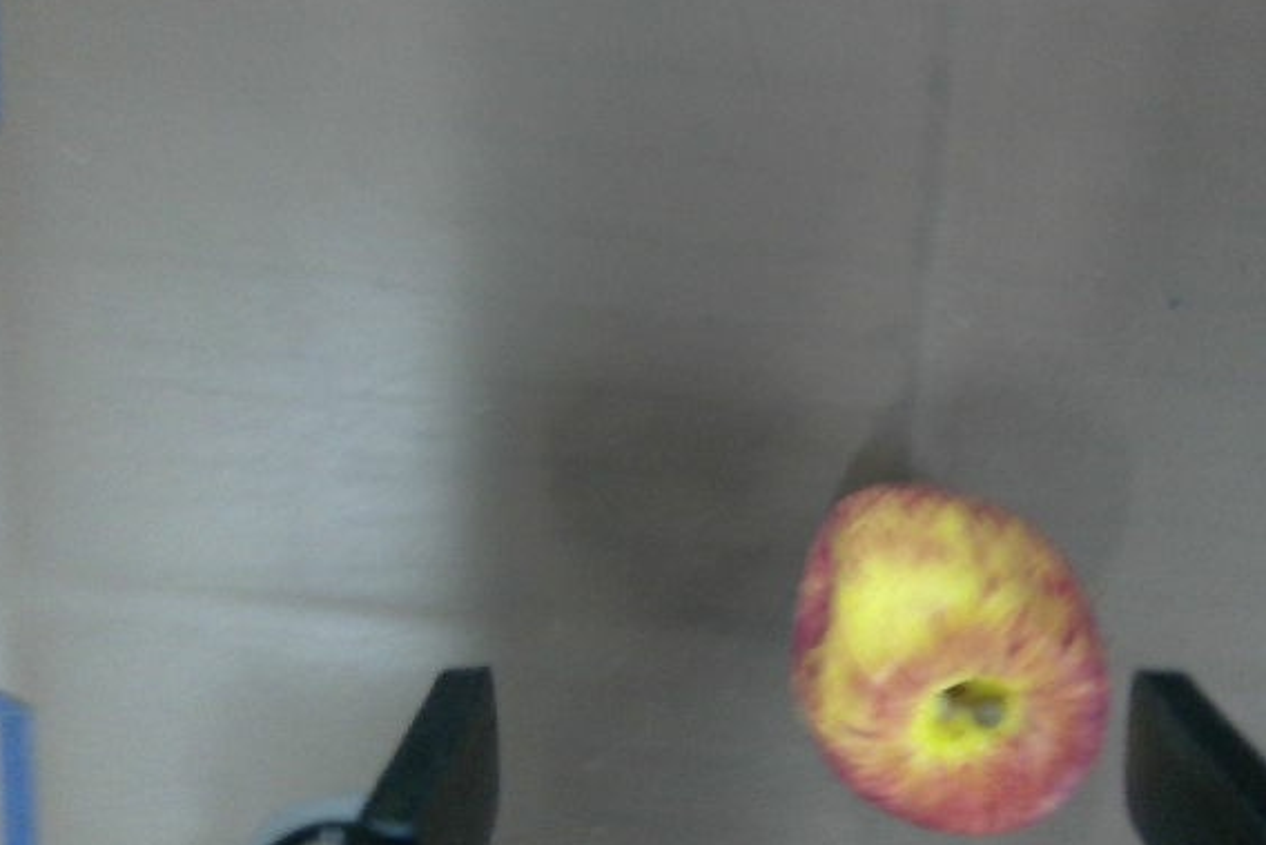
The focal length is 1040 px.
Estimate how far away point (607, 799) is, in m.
0.298
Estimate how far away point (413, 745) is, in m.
0.119
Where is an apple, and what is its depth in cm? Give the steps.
Pixel: (948, 654)
Endpoints: (950, 493), (950, 830)
Size in the image = 830 - 493 = 337 px
True size: about 7.5 cm
Depth = focal length * true size / size in the image = 1040 * 7.5 / 337 = 23.1 cm
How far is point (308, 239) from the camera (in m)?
0.273
